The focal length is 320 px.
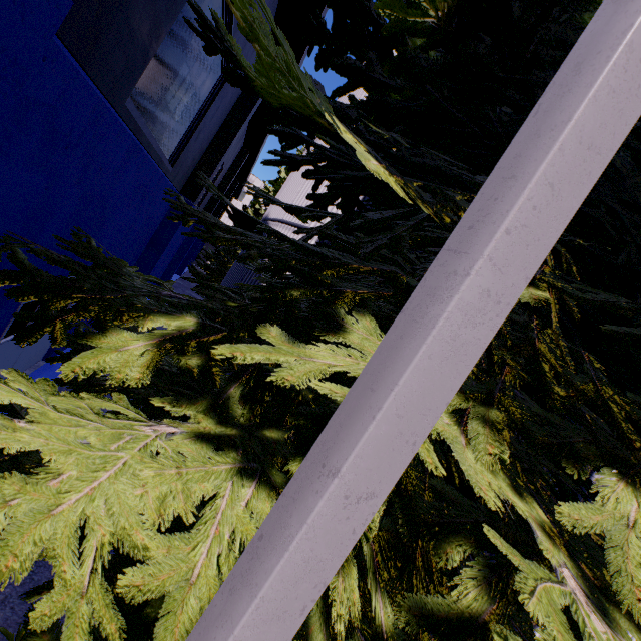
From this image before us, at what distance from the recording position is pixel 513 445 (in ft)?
8.33

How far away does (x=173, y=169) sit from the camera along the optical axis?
7.73 m

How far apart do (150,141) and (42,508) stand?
19.4ft

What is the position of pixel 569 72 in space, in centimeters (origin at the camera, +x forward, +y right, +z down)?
(88, 68, -68)

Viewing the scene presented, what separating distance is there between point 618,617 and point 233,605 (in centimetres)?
206

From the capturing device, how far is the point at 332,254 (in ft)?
10.2

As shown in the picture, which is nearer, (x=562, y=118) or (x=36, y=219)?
(x=562, y=118)

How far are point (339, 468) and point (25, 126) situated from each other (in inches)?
145

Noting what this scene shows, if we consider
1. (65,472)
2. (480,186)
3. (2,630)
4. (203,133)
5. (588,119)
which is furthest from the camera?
(203,133)

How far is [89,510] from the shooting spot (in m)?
1.22

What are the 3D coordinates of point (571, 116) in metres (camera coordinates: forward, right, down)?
(0.78, 0.61, -0.50)

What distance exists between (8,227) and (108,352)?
2.19m

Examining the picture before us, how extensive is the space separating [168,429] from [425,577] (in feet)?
6.64

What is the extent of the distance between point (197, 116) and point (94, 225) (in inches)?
154

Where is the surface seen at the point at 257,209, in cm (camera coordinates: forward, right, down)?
(2470, -482, -853)

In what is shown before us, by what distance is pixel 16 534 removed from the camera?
3.19 feet

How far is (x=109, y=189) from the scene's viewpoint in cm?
495

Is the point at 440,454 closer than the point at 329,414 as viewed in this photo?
No

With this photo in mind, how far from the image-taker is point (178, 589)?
1.22 metres

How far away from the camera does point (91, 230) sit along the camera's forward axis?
206 inches

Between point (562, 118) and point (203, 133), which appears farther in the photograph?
point (203, 133)

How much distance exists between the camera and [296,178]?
32.1 feet

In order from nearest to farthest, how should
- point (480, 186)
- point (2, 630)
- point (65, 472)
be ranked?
point (65, 472)
point (480, 186)
point (2, 630)
